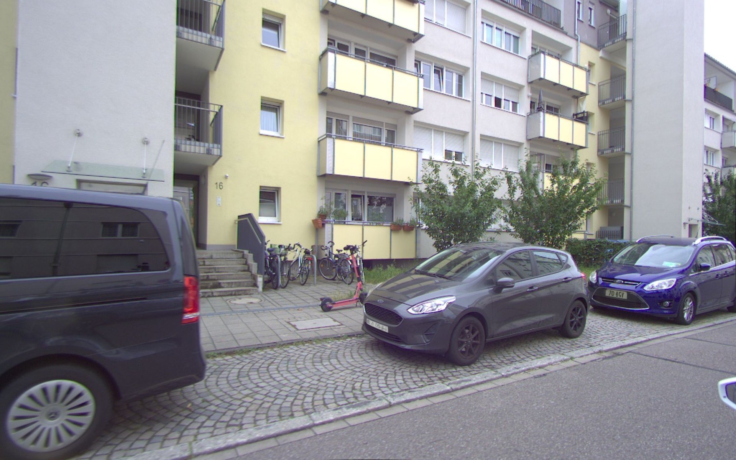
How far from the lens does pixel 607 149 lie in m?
21.3

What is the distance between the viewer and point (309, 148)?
13.0m

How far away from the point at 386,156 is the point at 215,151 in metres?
5.96

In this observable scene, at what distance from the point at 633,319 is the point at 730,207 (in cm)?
2495

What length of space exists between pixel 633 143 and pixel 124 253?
23.9 metres

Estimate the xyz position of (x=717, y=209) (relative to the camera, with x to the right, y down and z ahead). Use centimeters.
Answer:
(2203, -144, 2397)

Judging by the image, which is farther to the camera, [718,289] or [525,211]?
[525,211]

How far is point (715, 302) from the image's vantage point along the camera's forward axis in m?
9.19

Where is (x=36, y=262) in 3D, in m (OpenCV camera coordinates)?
(-2.24, 0.19, 2.53)

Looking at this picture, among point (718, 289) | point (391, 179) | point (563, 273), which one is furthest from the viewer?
point (391, 179)

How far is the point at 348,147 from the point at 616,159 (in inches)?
781

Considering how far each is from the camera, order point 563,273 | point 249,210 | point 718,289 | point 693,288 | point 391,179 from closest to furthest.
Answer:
point 563,273
point 693,288
point 718,289
point 249,210
point 391,179

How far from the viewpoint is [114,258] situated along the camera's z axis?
2.66 metres

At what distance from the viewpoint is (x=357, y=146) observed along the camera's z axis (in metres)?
13.1

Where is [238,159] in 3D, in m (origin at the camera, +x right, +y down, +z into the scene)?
(-4.15, -2.20, 11.79)

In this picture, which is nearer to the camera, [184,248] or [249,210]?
[184,248]

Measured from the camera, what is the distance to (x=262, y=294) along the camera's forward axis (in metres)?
8.13

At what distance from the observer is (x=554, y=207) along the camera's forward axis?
15.0 meters

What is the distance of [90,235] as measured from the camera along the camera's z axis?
2.69m

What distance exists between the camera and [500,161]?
18319 millimetres

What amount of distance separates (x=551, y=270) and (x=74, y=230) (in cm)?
585

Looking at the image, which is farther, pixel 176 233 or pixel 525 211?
pixel 525 211

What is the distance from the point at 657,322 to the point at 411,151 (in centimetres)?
932
